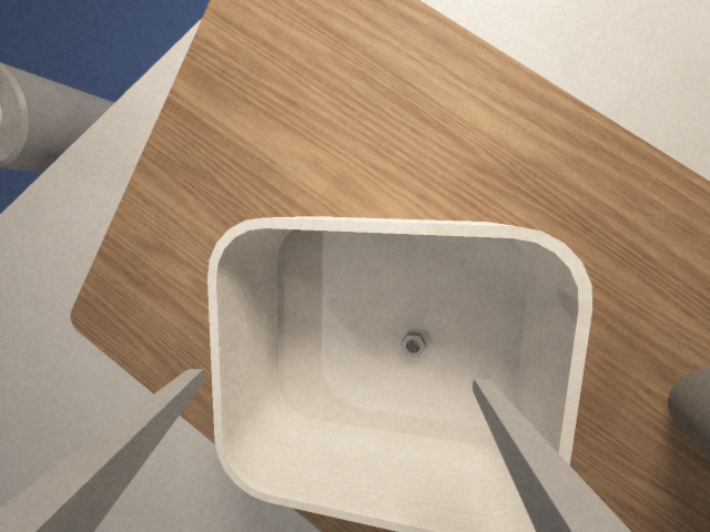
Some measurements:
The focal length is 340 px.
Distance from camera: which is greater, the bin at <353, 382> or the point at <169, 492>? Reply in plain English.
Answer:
Of the bin at <353, 382> and the point at <169, 492>, the one with the larger depth is the point at <169, 492>.
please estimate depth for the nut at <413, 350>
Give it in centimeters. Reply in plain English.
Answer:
The nut at <413, 350> lies at roughly 25.2 centimeters from the camera.
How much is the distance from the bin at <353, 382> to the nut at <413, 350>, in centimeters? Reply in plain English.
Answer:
The Euclidean distance from the bin at <353, 382> to the nut at <413, 350> measures 5.8 centimeters.
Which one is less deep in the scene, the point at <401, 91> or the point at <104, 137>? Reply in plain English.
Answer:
Comparing the point at <401, 91> with the point at <104, 137>, the nearer to the camera is the point at <401, 91>.
